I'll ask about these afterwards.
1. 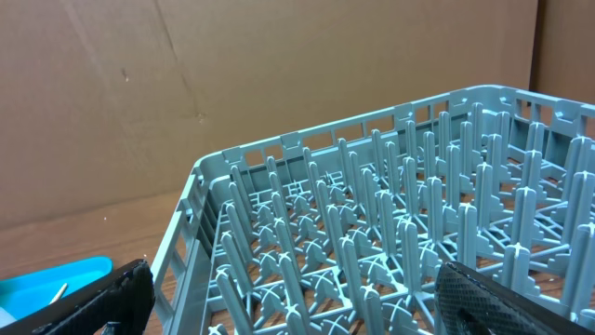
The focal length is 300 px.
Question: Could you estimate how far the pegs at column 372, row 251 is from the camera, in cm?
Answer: Approx. 33.4 cm.

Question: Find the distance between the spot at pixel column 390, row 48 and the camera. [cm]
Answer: Approx. 55.1 cm.

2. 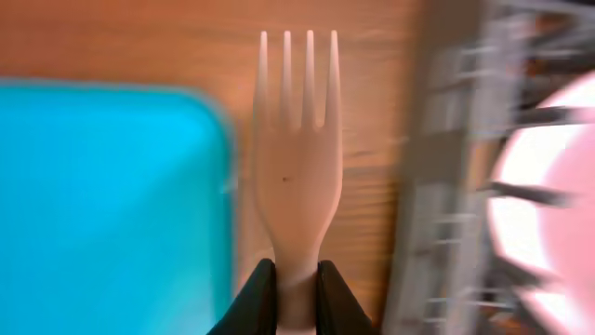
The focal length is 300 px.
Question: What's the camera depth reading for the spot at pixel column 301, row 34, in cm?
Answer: Approx. 24.8 cm.

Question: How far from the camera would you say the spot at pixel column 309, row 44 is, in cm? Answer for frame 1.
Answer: Approx. 54.1 cm.

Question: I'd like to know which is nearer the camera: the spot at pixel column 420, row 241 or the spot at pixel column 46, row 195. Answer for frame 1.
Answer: The spot at pixel column 420, row 241.

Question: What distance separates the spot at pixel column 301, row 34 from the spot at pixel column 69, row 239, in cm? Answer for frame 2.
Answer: Approx. 25.7 cm.

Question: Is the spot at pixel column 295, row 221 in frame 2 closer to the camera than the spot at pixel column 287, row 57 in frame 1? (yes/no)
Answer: Yes.

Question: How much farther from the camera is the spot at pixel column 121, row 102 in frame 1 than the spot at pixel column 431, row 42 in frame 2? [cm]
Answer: 31.6 cm.

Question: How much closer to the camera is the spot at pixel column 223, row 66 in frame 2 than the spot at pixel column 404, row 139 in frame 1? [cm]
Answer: 24.6 cm.

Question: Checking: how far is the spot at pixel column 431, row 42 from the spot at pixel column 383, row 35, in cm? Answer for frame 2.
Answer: Approx. 3.9 cm.

